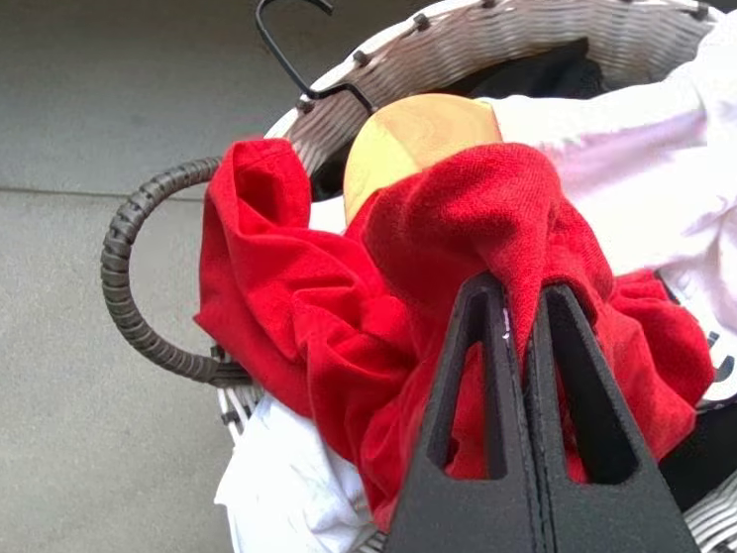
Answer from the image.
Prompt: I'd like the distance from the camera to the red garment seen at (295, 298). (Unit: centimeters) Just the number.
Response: 33

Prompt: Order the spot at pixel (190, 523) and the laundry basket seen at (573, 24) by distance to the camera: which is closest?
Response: laundry basket seen at (573, 24)

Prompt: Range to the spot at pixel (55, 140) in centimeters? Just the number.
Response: 75

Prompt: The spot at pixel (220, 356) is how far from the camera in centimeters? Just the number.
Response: 38

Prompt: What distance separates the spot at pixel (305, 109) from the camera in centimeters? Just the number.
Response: 37

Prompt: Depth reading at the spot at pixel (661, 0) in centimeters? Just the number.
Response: 34

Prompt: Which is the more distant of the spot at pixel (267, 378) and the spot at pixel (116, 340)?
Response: spot at pixel (116, 340)

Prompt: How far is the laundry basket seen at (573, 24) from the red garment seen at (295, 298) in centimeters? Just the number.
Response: 23

